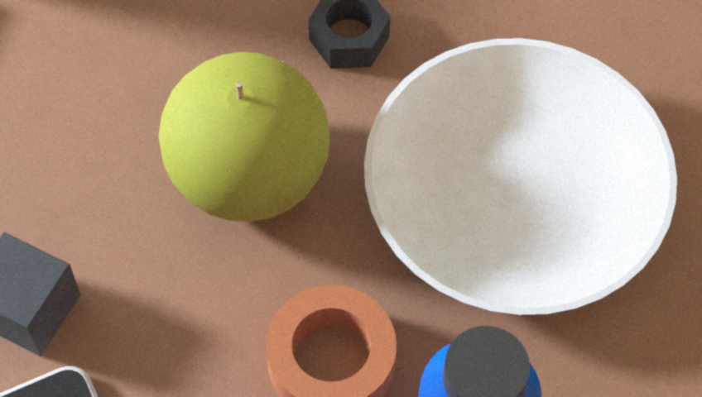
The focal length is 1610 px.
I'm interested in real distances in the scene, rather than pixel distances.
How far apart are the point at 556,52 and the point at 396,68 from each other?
75mm

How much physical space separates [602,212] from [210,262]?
0.170 meters

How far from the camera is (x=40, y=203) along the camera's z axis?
2.289ft

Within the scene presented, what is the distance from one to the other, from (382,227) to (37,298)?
0.142 metres

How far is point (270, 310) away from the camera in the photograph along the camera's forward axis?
26.59 inches

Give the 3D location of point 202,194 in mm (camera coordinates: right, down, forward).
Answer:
(-61, -2, 655)

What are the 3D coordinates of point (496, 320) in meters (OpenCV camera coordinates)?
(0.061, 0.051, 0.674)

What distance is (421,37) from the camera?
73.7cm

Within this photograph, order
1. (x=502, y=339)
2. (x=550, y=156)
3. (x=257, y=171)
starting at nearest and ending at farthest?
1. (x=502, y=339)
2. (x=257, y=171)
3. (x=550, y=156)

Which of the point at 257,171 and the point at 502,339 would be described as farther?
the point at 257,171

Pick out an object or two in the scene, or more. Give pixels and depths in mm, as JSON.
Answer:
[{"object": "nut", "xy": [353, 47], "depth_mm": 715}]

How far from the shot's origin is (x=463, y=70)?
706mm

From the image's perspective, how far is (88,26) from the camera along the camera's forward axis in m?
0.739

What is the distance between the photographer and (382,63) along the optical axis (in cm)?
73.1

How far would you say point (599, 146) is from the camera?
70.3 centimetres

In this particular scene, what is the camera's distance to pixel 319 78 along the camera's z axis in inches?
28.62

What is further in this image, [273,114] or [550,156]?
[550,156]

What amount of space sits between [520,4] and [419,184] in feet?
0.360
